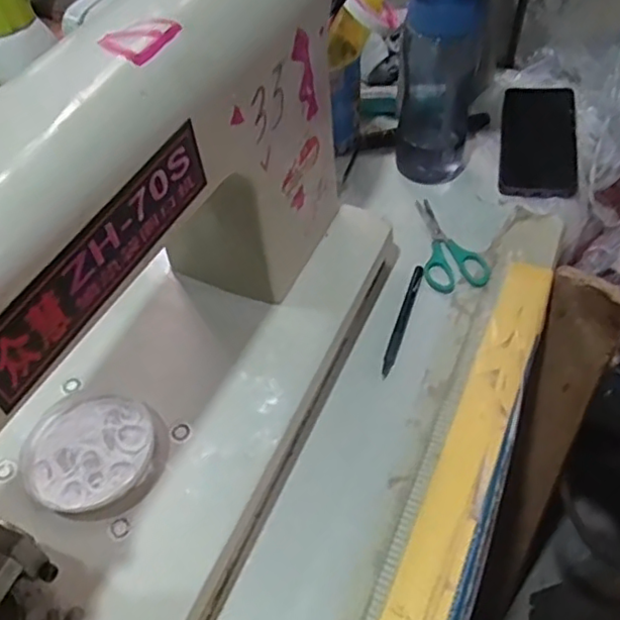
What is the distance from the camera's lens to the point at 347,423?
19.81 inches

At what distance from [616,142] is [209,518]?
58.6 cm

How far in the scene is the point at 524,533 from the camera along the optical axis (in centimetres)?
83.7

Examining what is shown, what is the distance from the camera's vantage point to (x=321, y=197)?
0.53 m

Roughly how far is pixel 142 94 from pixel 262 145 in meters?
0.12

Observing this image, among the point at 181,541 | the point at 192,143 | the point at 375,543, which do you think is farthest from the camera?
the point at 375,543

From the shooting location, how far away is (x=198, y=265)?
515mm

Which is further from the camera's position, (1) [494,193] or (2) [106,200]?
(1) [494,193]

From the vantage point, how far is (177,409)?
0.46 metres

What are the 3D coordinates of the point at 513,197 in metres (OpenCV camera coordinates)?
(0.209, -0.115, 0.644)

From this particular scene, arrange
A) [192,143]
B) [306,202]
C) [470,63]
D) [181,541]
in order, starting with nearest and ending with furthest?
[192,143] < [181,541] < [306,202] < [470,63]

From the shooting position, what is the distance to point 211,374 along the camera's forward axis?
1.585 feet

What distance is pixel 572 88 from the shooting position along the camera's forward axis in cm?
72.1

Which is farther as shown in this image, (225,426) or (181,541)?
(225,426)

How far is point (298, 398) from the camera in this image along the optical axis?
0.46 m

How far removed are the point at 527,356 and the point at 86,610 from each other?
0.38m

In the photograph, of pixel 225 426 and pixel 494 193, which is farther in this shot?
pixel 494 193

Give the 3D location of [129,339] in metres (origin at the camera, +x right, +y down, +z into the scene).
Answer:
(-0.145, 0.024, 0.504)

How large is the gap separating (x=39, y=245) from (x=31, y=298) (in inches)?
0.89

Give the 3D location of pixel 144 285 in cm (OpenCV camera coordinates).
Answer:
(-14.3, -2.1, 54.2)

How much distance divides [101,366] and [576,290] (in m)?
0.43

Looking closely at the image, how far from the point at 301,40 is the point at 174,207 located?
0.516 feet

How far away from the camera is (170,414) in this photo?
1.515 feet
